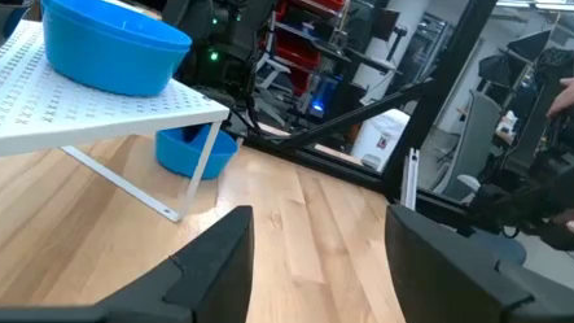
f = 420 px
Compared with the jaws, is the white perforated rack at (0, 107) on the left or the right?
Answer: left
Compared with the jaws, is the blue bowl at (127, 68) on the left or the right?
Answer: left
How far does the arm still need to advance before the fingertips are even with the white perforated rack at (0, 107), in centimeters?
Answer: 13.2 cm
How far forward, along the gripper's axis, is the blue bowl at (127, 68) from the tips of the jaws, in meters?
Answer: 0.239 m
